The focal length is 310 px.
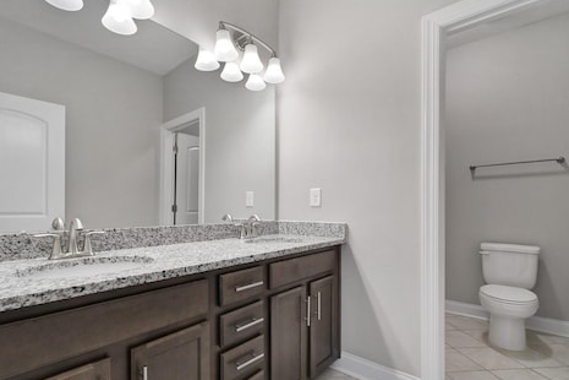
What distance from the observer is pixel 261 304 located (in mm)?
1271

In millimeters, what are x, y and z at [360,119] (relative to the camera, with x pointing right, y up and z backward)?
(432, 400, -1891)

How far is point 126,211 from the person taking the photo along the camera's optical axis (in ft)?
4.47

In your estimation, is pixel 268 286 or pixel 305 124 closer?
pixel 268 286

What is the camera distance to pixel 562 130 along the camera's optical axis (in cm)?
266

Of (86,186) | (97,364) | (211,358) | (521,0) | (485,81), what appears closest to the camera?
(97,364)

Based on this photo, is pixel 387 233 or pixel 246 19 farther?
pixel 246 19

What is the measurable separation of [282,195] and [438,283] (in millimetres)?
1095

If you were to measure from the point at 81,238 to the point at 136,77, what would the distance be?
2.53ft

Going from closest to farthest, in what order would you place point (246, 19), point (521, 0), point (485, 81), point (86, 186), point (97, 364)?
point (97, 364) < point (86, 186) < point (521, 0) < point (246, 19) < point (485, 81)

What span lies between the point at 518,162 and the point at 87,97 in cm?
317

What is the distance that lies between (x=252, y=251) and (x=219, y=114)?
3.23 feet

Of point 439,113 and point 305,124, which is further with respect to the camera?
point 305,124

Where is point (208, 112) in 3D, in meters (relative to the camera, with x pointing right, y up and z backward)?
(-0.45, 0.44, -1.83)

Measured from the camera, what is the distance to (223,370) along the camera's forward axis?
3.49ft

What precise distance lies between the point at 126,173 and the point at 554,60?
3.30 meters

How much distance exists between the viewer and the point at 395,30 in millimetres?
1812

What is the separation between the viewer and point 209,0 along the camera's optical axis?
72.9 inches

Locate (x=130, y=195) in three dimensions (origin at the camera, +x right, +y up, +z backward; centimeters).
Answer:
(-71, -3, -139)

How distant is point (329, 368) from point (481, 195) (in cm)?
211

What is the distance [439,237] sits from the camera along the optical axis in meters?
1.59

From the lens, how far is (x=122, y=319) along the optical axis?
78cm

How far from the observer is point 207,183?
178cm
